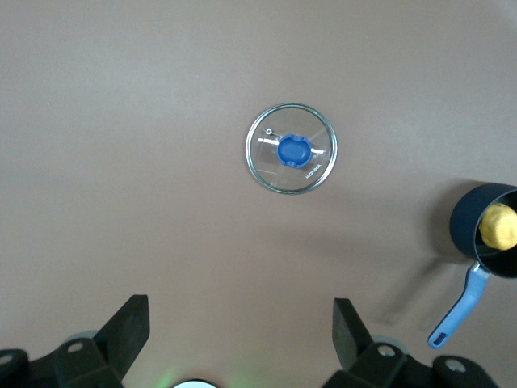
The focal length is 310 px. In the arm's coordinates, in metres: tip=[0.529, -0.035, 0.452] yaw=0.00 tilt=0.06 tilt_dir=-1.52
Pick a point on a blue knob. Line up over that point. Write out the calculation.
Blue knob: at (293, 151)
Where the gripper would land: (255, 193)
Offset right in the image ≈ 0.070 m
Offset up in the image ≈ 0.081 m
Image right, in the arm's axes = (cos(yaw), sin(yaw)) = (cos(0.00), sin(0.00)) = (1.000, 0.000)
Image up, in the arm's axes = (-sin(yaw), cos(yaw)) = (0.000, 1.000)
Move = offset right × image right + offset up × image up = 0.070 × (1.000, 0.000) + 0.081 × (0.000, 1.000) = (0.070, 0.081) m
Target = tip + move = (0.529, -0.035) + (0.070, 0.081) = (0.599, 0.046) m
Length of the move = √(0.070² + 0.081²) = 0.107 m
Lined up before the move (within 0.02 m)? 0.107 ≥ 0.02, so no
